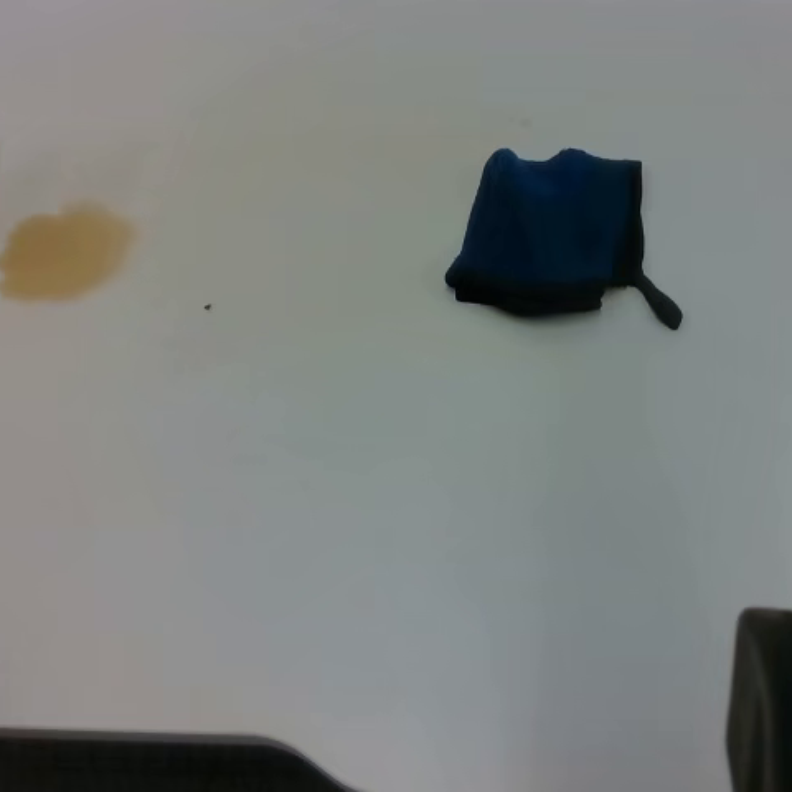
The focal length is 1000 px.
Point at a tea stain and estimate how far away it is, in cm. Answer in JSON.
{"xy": [56, 256], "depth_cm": 60.9}
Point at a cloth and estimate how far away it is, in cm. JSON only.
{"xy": [555, 235], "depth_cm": 59.9}
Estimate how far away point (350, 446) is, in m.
0.537
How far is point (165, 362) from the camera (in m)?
0.567
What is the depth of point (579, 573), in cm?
49.8
